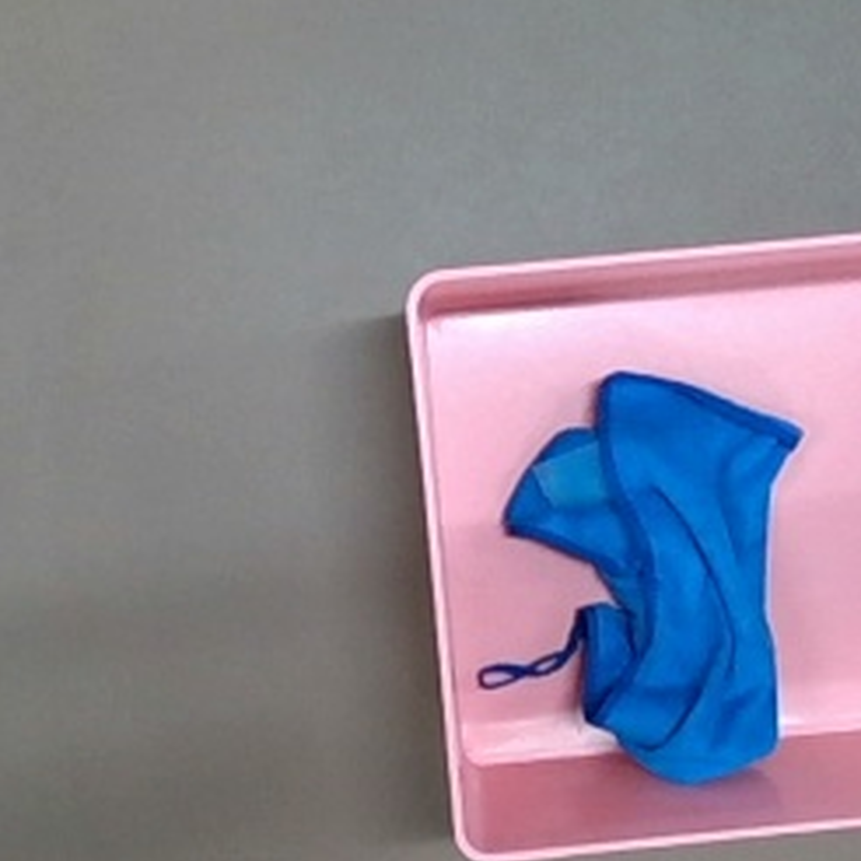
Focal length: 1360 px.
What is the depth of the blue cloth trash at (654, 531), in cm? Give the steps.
Actual size: about 16.7 cm
Edges: (622, 745), (678, 381)
Size in pixels = sqrt((678 - 622)^2 + (745 - 381)^2) = 368 px
Depth = focal length * actual size / size in pixels = 1360 * 16.7 / 368 = 61.7 cm
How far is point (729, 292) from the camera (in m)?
0.620
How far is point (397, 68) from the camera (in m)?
0.607
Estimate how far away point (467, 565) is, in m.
0.642
